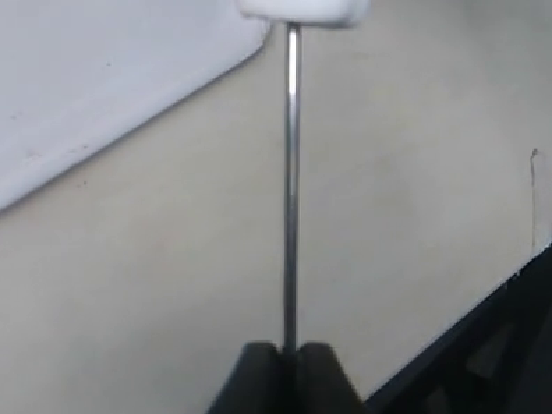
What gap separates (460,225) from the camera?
0.397 metres

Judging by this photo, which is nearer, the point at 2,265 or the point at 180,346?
the point at 2,265

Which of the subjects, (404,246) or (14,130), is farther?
(404,246)

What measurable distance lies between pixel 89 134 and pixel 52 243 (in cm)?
4.1

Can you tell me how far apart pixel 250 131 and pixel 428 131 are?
13.1 cm

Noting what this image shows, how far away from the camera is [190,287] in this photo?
27.3 centimetres

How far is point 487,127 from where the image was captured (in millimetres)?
433

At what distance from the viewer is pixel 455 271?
0.386m

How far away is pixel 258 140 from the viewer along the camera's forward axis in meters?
0.310

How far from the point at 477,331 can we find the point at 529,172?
0.118 meters

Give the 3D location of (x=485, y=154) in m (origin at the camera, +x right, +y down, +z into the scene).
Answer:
(0.130, -0.033, 0.427)

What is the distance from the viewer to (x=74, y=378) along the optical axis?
0.775 ft

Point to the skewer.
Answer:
[290,186]

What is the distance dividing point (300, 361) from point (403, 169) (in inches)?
10.95

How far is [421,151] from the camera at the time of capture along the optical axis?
38.6 centimetres

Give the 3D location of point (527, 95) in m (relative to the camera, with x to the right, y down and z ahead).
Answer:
(0.173, -0.077, 0.472)

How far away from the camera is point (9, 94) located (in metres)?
0.238

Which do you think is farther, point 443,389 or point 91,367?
point 443,389
